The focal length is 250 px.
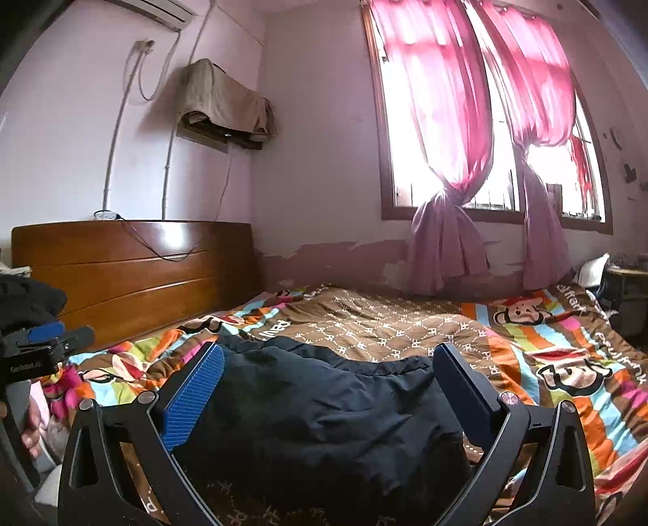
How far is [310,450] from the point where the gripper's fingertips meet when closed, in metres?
0.239

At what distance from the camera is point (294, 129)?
1.567m

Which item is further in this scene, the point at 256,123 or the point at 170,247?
the point at 256,123

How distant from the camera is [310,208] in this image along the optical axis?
1.601 meters

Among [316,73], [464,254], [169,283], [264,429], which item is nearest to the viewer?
[264,429]

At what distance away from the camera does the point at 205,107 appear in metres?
0.991

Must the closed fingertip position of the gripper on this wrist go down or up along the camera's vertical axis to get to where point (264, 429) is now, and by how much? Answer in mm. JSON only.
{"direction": "down", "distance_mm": 181}

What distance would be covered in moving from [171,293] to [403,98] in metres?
1.755

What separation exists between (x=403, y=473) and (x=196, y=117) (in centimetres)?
155.2

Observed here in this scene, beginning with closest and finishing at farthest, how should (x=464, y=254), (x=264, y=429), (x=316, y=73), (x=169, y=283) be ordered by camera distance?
(x=264, y=429) < (x=169, y=283) < (x=464, y=254) < (x=316, y=73)

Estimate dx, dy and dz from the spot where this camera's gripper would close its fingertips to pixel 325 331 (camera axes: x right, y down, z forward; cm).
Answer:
(0.0, 15.9, 69.8)

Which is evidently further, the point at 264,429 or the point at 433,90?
the point at 433,90

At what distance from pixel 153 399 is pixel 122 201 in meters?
1.205

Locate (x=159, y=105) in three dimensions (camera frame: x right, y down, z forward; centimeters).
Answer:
(-88.4, -90.0, 88.2)

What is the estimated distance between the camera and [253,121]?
1424 millimetres

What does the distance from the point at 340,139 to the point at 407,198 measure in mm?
584

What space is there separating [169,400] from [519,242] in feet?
5.354

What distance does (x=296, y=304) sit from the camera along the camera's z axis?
1.197m

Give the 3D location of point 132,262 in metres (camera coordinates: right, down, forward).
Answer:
(-0.810, -0.046, 0.819)

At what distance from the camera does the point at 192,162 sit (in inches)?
47.28

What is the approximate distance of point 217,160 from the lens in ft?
4.557

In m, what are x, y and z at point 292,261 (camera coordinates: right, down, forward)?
(-0.221, -0.082, 1.689)

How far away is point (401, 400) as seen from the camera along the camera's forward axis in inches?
14.27

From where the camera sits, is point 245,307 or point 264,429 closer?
point 264,429

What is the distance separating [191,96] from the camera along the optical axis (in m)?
0.920

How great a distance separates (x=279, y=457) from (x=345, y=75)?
6.636 ft

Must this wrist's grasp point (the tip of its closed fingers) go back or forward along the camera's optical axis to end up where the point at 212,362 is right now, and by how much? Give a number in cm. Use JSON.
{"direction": "back", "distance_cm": 2.8}
